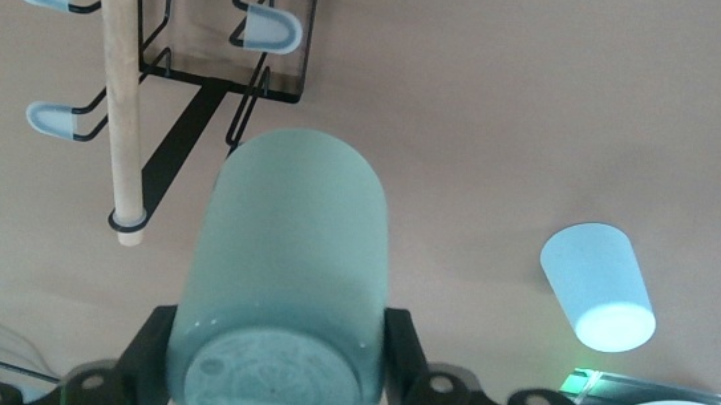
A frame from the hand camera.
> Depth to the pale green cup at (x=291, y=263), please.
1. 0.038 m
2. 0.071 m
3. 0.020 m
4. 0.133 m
4
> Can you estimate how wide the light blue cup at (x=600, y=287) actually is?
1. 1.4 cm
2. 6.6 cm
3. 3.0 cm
2
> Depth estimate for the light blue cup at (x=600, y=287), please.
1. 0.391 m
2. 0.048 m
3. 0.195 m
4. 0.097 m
1
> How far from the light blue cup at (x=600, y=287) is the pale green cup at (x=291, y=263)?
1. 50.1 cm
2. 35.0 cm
2
